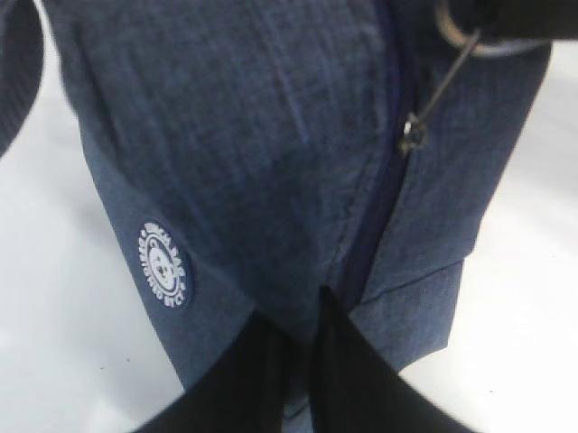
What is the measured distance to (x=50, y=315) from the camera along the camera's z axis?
0.776ft

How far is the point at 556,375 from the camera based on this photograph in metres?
0.239

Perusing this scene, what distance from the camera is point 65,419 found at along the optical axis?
20.9 cm

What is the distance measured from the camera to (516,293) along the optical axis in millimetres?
266

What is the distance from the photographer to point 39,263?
0.830 feet

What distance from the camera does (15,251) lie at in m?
0.256

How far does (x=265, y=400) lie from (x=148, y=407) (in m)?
0.171

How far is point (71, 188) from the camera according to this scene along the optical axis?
0.281 meters

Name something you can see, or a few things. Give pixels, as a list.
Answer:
- zipper [375, 211]

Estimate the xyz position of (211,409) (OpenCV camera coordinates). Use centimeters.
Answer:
(-1.2, 3.1, 6.6)

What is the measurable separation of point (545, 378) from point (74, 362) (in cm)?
24.4

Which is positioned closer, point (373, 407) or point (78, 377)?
point (373, 407)

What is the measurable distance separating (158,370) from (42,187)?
0.461ft

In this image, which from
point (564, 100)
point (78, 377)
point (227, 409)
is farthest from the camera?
point (564, 100)

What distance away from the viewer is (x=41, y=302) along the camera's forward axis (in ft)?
0.787

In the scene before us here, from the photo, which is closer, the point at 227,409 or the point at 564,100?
the point at 227,409

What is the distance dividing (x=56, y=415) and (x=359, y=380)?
0.193 metres

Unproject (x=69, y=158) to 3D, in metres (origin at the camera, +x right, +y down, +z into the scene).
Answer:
(-0.145, -0.029, 0.295)
